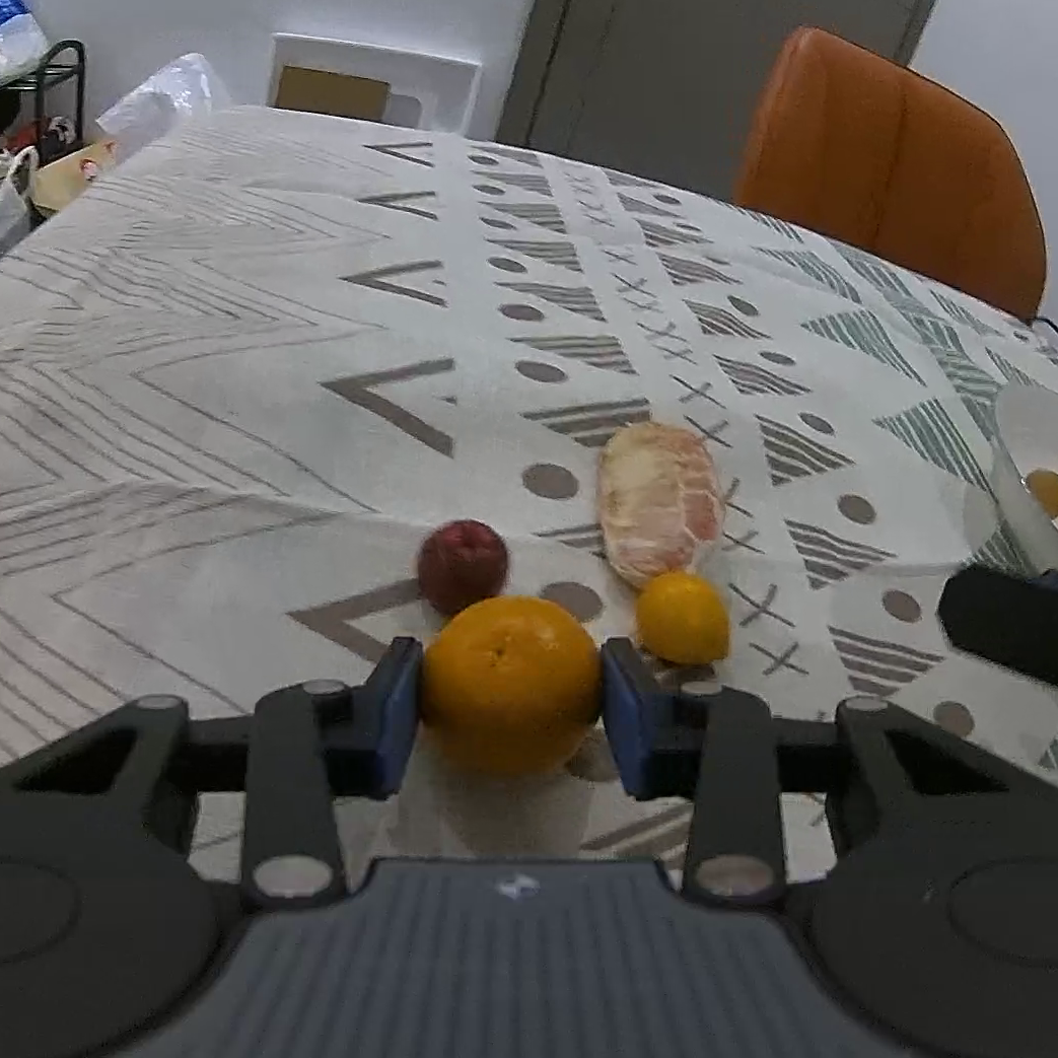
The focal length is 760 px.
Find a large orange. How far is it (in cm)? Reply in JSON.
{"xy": [513, 671], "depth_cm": 12.9}
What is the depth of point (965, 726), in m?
0.201
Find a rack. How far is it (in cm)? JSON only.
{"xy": [68, 62], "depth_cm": 130.0}
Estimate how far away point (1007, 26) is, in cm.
109.1
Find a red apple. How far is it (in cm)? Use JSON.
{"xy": [463, 566], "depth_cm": 18.2}
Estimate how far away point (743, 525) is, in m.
0.247
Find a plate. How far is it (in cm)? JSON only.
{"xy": [1043, 428], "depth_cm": 32.5}
